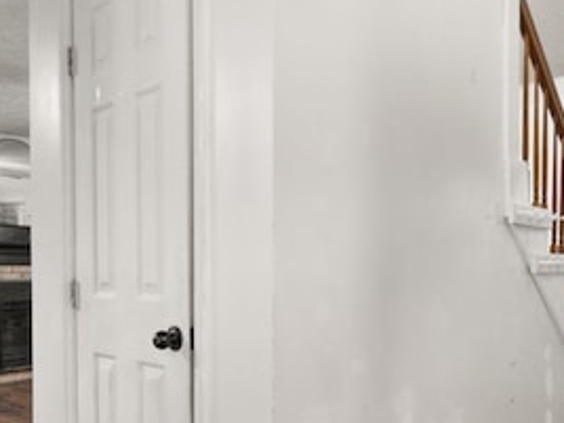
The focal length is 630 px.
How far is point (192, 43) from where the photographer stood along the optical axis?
162 centimetres

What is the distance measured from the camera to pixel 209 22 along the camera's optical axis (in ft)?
5.12

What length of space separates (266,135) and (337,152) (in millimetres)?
239

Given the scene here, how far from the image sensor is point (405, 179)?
1812 millimetres

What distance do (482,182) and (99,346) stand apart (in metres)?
1.39

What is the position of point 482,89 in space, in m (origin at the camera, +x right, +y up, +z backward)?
(0.71, 0.42, -2.27)

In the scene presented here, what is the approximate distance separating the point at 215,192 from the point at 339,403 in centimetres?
60

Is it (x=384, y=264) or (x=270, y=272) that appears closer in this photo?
(x=270, y=272)

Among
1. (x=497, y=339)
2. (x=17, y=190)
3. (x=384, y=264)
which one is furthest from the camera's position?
(x=17, y=190)

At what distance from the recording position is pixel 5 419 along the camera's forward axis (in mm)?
4348

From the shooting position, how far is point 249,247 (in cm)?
142

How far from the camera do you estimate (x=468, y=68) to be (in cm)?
219

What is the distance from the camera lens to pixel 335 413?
1505 millimetres

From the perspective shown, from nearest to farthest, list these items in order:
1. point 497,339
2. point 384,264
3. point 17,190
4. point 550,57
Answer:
point 384,264
point 497,339
point 550,57
point 17,190

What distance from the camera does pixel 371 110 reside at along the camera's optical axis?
1.70 meters

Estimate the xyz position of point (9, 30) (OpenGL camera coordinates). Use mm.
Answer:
(-1559, 1014, -3809)

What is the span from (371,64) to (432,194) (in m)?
0.45

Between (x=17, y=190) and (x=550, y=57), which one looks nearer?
(x=550, y=57)

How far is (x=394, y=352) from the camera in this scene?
1710 mm

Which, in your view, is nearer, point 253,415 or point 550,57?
point 253,415

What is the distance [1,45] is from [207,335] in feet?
10.6

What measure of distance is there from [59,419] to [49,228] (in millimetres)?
622

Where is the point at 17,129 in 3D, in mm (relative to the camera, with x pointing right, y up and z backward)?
(-2540, 758, -6280)
